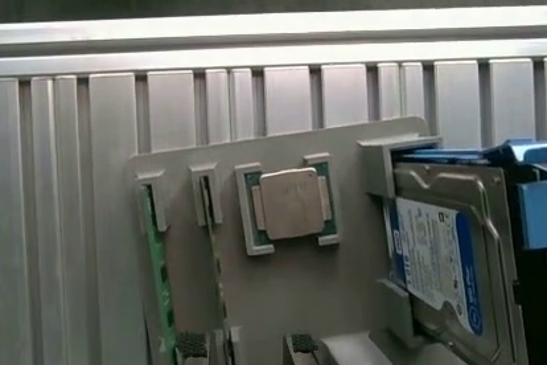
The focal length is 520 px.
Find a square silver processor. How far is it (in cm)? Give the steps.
Position in the image: (292, 201)
Edge pixels: (287, 171), (296, 235)
Apparent size = √((296 - 287)² + (235 - 171)²) = 65 px
True size ≈ 4.2 cm
Depth = focal length · true size / apparent size = 520 · 4.2 / 65 = 33.6 cm
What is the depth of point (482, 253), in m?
0.228
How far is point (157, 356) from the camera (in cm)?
35.1
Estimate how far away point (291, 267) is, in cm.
35.1
